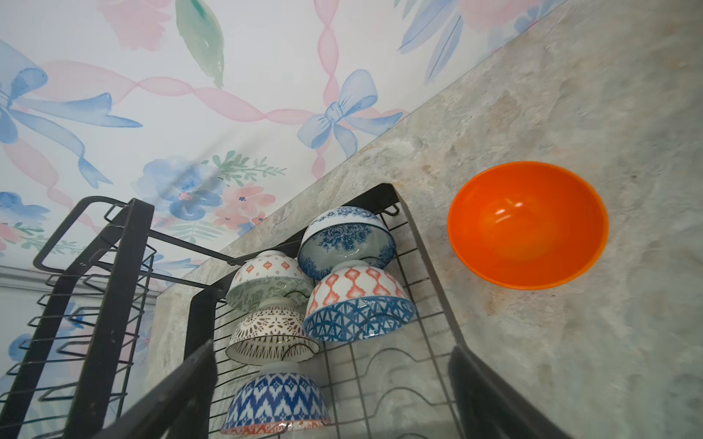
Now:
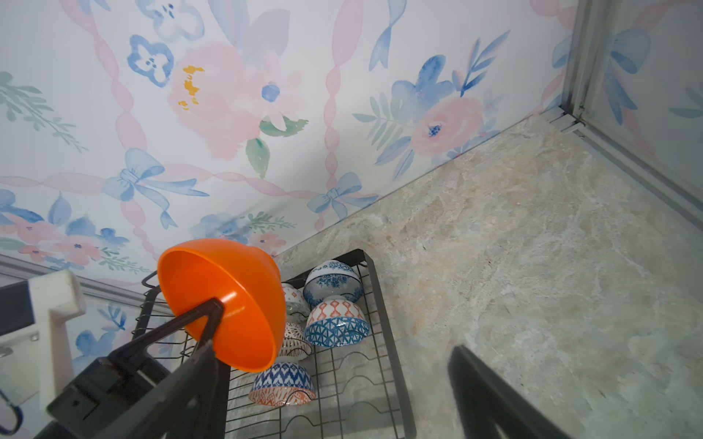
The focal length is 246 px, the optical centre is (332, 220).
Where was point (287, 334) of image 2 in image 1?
[276, 329]
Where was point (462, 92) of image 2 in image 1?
out of view
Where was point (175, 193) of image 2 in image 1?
[85, 123]
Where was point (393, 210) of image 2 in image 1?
[429, 127]
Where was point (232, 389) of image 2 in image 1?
[216, 401]
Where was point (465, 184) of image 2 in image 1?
[557, 60]
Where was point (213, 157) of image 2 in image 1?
[123, 45]
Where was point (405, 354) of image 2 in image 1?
[479, 348]
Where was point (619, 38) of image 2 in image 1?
out of view
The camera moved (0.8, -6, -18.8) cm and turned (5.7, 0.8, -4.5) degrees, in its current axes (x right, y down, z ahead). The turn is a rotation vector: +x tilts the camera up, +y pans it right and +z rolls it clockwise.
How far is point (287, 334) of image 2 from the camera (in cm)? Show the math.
Match in image 1: (276, 329)
Lens distortion: small, but non-square pixels can throw off triangulation
Estimated depth ≈ 44.4 cm
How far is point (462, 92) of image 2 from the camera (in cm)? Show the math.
Match in image 1: out of view, so can't triangulate
Estimated depth ≈ 46.0 cm
